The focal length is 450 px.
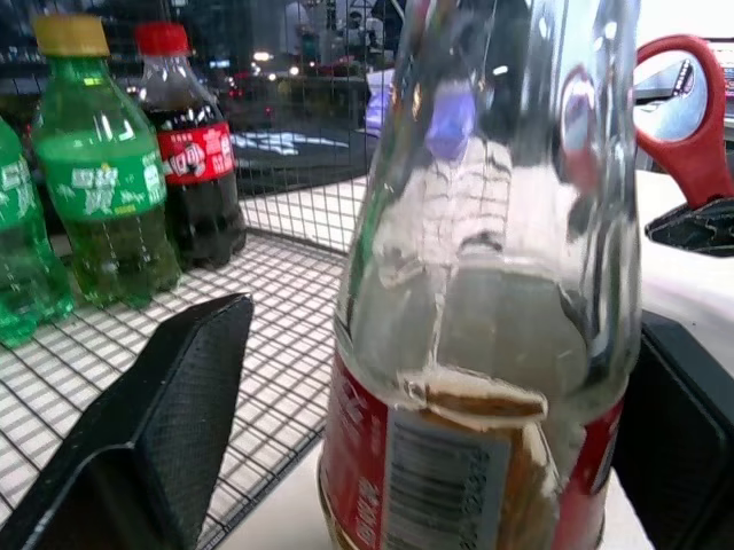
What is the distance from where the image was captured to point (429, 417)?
6.4 cm

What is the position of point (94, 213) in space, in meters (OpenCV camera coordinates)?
(-0.148, -0.036, 0.246)

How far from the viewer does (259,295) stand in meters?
0.305

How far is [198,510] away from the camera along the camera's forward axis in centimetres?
7.2

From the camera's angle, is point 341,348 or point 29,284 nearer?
point 341,348

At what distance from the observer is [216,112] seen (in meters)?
0.301

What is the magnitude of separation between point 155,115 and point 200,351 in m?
0.257

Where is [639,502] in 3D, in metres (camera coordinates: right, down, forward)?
(0.045, 0.037, 0.075)

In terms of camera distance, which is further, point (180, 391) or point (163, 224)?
point (163, 224)

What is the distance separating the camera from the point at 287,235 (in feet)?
1.260

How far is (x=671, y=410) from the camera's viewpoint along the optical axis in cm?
6.6

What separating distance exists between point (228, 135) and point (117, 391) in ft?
0.927

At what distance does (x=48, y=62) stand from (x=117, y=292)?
0.128 meters

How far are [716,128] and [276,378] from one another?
0.767ft

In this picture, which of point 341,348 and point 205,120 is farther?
point 205,120

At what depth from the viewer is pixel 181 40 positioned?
0.920 feet

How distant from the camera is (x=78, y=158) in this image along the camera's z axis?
233 millimetres
